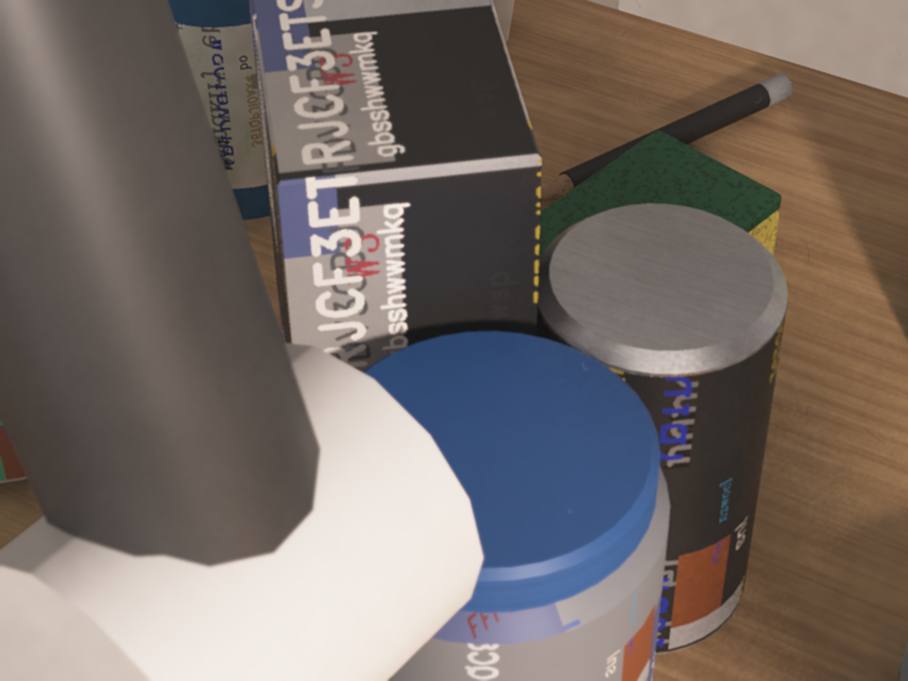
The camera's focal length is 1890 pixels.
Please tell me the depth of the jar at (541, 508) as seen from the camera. 425 millimeters
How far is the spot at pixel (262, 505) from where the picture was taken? 327 millimeters
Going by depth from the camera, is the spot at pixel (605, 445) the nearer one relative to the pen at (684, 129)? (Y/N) Y
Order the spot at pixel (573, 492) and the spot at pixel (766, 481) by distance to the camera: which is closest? the spot at pixel (573, 492)
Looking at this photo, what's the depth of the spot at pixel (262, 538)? 329 millimeters
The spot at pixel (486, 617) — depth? 422 millimeters
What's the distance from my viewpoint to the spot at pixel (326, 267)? 456 millimeters
